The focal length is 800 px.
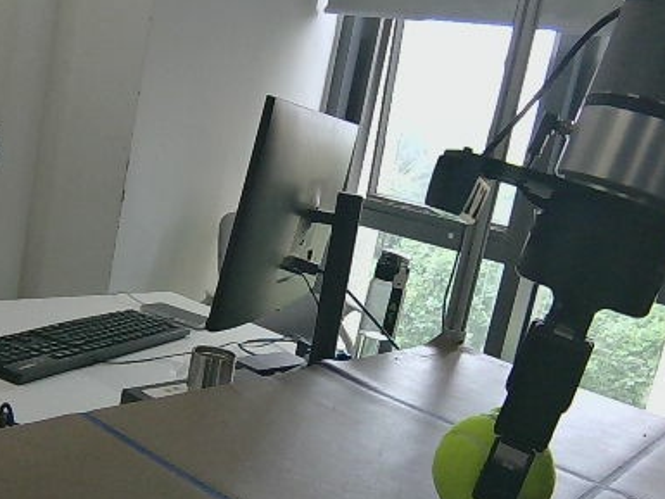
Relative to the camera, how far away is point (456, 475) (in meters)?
0.45

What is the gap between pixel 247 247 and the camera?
1.06m

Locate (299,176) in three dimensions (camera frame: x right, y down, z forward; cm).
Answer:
(-4.9, -10.7, 118.8)

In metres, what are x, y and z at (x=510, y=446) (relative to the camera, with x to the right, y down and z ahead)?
(0.092, 0.102, 0.415)

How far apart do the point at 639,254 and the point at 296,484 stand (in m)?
0.42

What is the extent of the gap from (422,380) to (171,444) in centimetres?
48.9

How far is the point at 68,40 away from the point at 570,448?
2106 mm

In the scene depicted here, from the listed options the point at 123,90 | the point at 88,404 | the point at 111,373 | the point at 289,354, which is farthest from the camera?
the point at 123,90

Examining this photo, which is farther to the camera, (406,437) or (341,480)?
(406,437)

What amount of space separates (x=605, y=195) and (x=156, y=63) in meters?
2.19

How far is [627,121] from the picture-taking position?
418mm

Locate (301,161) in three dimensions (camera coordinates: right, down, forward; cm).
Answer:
(-4.6, -12.8, 117.9)

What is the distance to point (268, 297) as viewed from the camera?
3.969ft

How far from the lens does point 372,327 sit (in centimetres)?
145.5

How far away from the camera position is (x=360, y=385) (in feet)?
3.55

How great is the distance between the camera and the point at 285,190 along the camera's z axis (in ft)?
3.75

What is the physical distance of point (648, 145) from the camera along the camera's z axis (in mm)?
413

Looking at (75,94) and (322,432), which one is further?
(75,94)

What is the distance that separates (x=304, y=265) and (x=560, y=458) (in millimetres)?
530

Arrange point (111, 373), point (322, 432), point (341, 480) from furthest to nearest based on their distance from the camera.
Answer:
1. point (111, 373)
2. point (322, 432)
3. point (341, 480)

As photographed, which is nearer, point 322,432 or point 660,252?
point 660,252

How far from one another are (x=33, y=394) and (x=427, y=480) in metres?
0.56

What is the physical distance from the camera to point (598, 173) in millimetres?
420
